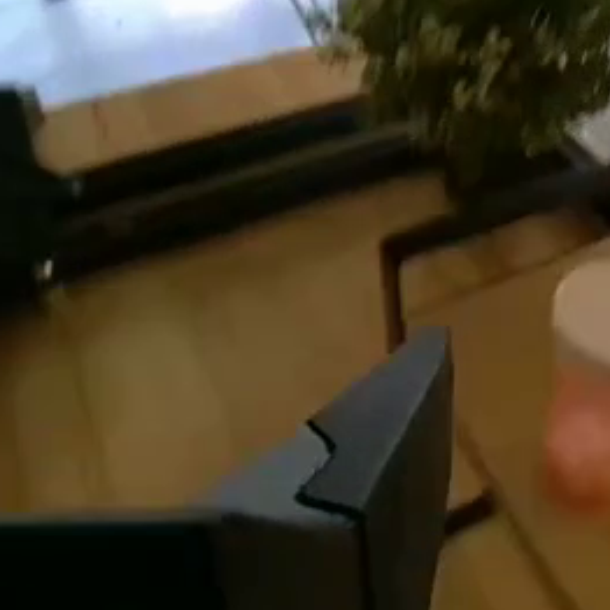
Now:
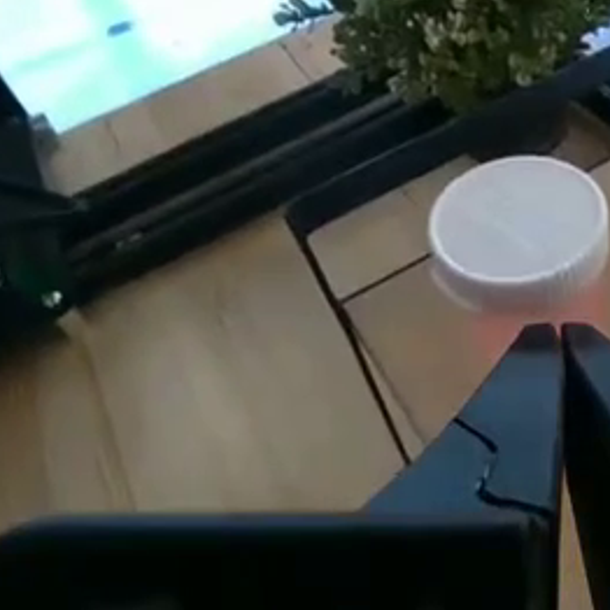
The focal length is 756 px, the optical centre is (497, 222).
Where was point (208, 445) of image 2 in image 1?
[184, 432]
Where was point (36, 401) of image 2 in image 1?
[11, 369]
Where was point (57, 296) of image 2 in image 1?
[47, 271]
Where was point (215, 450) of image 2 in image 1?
[191, 437]
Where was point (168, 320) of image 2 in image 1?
[150, 309]
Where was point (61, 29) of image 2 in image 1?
out of view
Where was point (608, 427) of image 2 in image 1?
on the gripper
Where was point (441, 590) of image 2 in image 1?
on the gripper
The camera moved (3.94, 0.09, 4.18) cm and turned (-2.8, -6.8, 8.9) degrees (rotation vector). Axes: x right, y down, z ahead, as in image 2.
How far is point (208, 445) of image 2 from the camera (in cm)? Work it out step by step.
Same point in image 1: (184, 432)
Lens distortion: small
Corrected for the turn = (184, 432) rotated by (2.8, 6.8, -8.9) degrees = (319, 422)
Disparity in x = 319 - 208 = 111 px
Pixels from centre = 319 - 497 = -178 px
Depth = (focal length × move right - pixels from centre × move ahead) / disparity = (756 × 3.94 - (-178) × 4.18) / 111 = (2978.64 - (-744.04)) / 111 = 3722.68 / 111 = 33.5 cm
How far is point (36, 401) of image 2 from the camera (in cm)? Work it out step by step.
Same point in image 1: (11, 369)
Lens distortion: too large to triangulate
Estimated depth ≈ 36.3 cm
